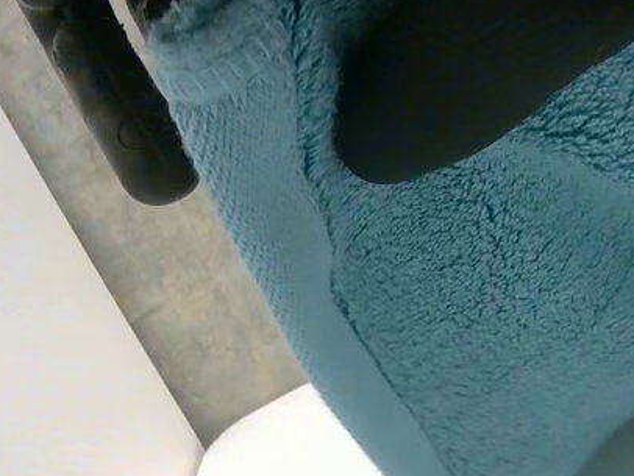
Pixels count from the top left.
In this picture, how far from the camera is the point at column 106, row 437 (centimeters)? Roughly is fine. Roughly 48 centimeters.
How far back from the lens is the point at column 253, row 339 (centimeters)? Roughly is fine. Maybe 61 centimeters.
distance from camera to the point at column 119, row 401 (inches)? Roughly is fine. It's roughly 20 inches from the lens.
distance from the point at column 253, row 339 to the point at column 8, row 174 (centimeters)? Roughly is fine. About 27 centimeters, straight-line.
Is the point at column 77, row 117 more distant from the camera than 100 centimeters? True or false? false
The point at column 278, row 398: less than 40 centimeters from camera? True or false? false
